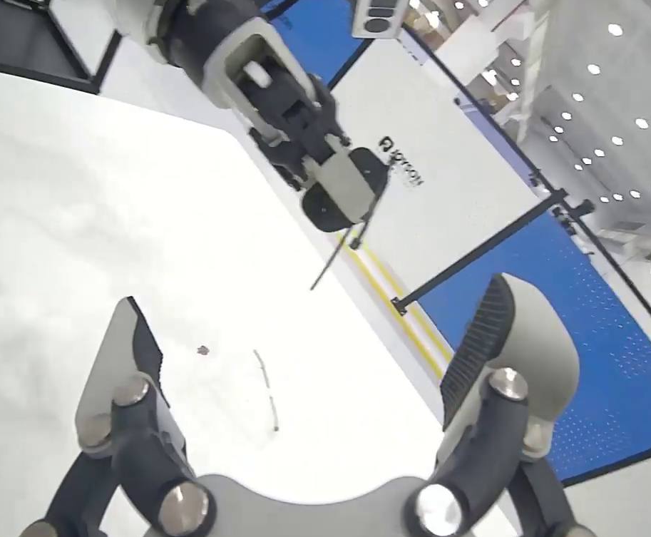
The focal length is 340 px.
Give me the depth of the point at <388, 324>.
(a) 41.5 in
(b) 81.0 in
(b)

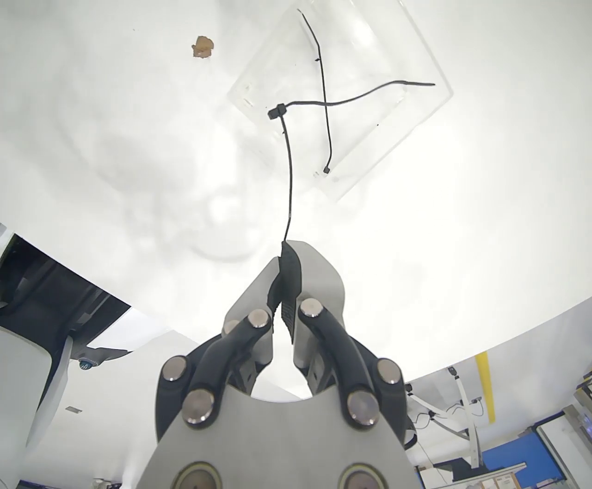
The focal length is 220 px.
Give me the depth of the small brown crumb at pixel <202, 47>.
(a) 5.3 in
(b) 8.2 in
(a)

